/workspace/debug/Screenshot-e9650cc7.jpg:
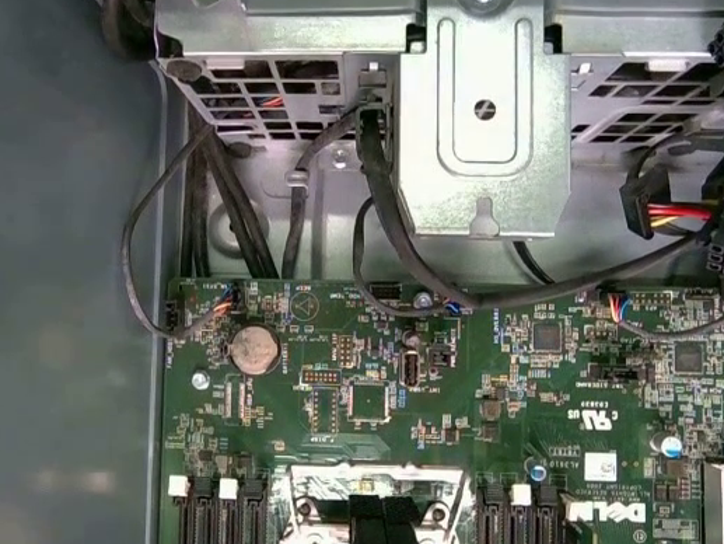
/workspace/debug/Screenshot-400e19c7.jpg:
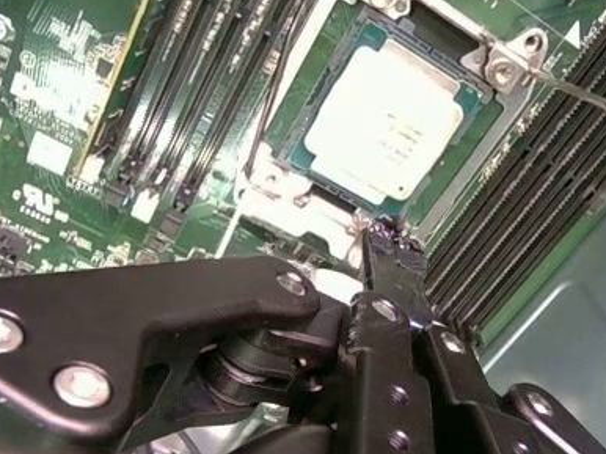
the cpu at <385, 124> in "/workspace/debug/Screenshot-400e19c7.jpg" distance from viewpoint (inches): 8.1
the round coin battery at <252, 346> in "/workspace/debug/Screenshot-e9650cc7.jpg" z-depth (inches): 9.1
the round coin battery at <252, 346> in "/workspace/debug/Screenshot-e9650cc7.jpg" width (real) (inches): 0.9
